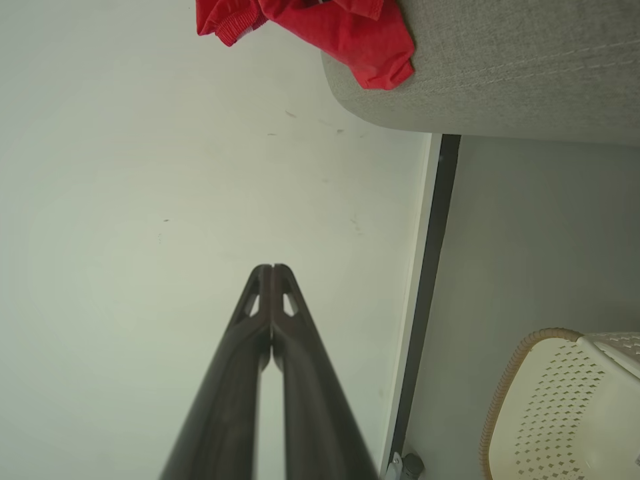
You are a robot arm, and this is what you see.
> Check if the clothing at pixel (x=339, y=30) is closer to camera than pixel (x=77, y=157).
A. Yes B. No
A
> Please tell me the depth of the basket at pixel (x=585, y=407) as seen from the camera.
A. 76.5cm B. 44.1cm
B
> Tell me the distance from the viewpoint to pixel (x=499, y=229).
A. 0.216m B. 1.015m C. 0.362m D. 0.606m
D
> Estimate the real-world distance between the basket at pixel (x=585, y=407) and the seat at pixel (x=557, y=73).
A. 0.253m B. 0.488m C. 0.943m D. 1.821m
B
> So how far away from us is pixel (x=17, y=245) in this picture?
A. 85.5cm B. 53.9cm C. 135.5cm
B
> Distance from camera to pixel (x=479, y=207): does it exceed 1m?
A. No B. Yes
A
